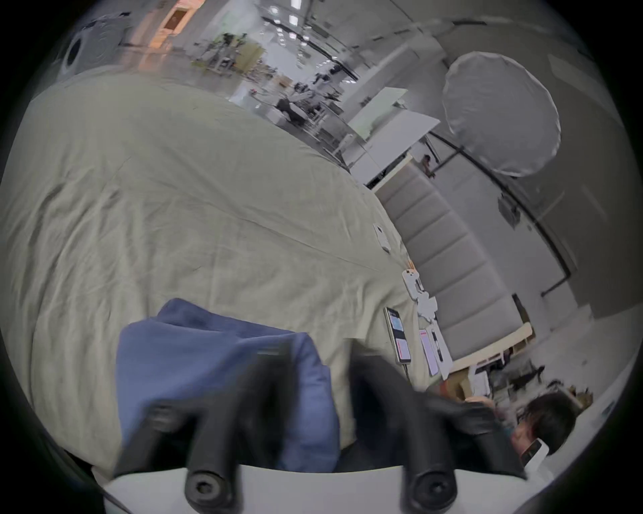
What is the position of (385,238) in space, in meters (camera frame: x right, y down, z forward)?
(0.271, -0.083, 0.775)

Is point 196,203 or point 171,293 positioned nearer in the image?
point 171,293

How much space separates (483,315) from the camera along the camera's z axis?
1.874 feet

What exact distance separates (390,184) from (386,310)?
956mm

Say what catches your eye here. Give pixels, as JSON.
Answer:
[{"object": "shirt", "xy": [194, 351]}]

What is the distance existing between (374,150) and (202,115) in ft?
10.653

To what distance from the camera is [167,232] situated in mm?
195

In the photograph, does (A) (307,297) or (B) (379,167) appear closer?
(A) (307,297)

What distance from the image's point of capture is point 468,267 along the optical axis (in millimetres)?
675

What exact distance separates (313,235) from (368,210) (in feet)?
1.724

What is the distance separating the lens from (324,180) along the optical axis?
0.710 metres

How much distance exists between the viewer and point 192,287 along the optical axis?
0.189 m

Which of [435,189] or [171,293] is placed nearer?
[171,293]

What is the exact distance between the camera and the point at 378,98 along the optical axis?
10.429 feet

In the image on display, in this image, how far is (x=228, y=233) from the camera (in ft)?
0.882

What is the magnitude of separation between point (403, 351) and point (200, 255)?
0.472 metres

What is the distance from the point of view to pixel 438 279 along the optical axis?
77.0 cm

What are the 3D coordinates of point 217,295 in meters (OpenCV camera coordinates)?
(-0.126, 0.047, 0.207)
